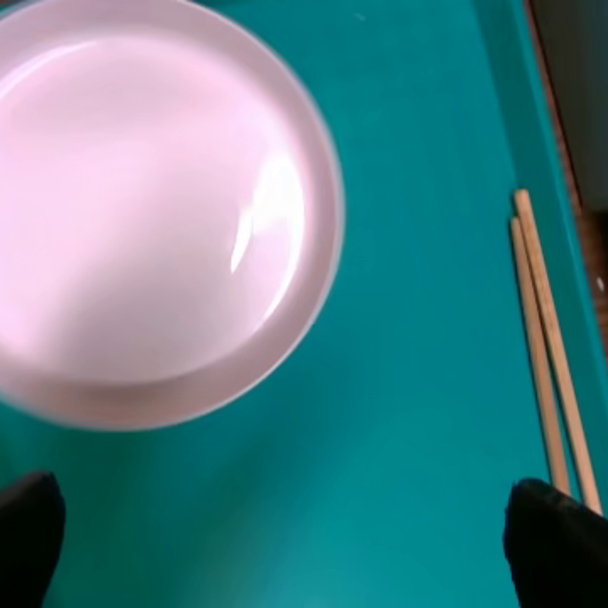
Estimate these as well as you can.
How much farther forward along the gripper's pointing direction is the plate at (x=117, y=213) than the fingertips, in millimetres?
About 175mm, forward only.
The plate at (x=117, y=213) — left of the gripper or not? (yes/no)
yes
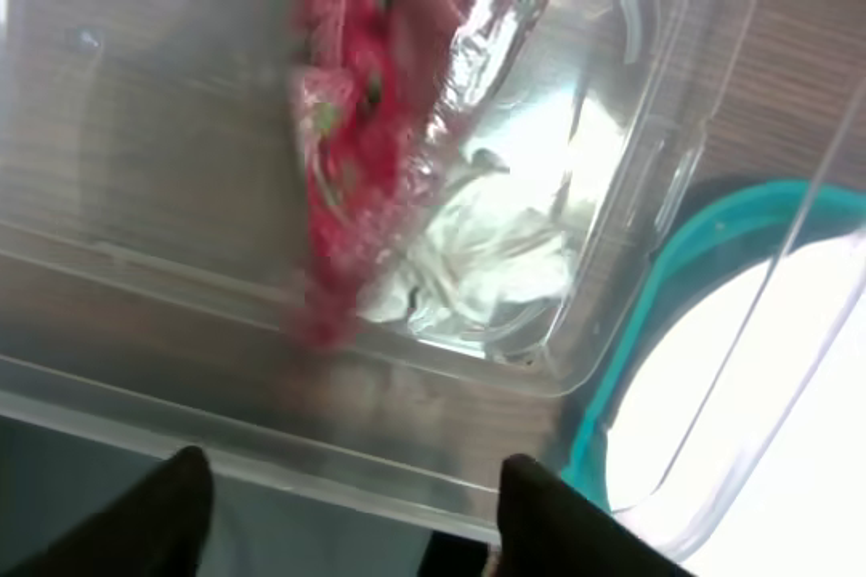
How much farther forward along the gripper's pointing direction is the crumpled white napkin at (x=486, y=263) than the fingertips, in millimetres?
About 83mm, forward only.
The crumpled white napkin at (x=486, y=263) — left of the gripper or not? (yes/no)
no
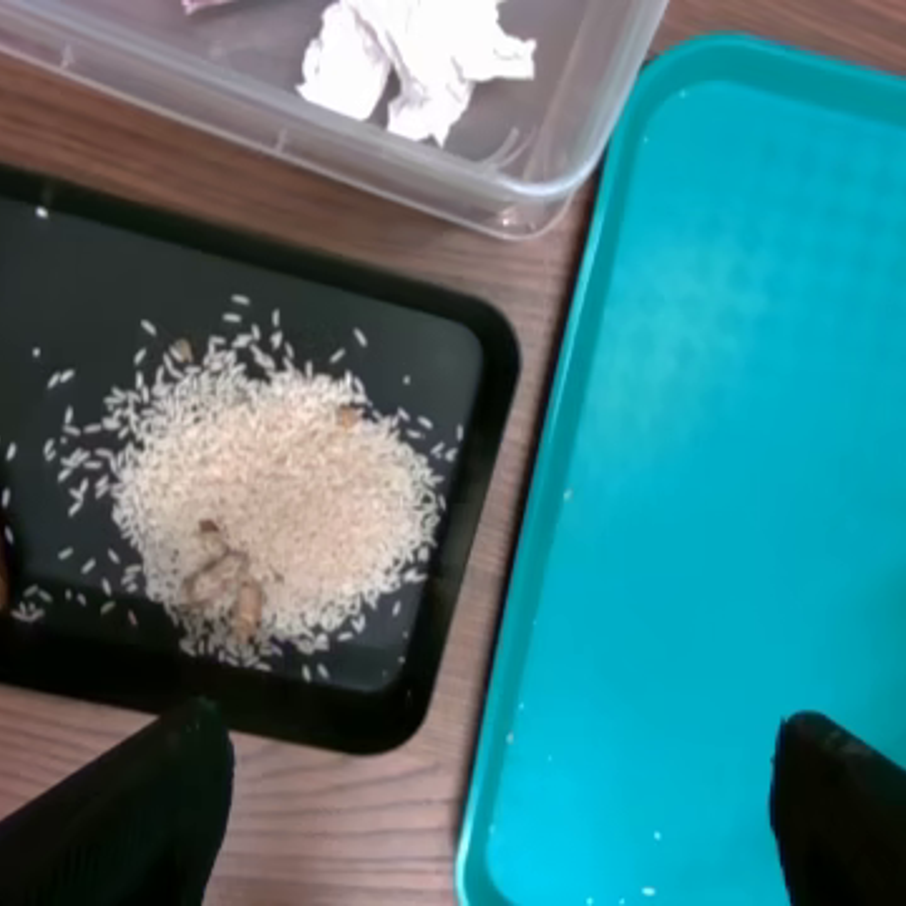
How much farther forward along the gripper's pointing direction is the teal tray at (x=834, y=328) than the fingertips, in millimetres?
About 282mm, forward only.
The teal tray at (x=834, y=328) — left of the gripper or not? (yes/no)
no
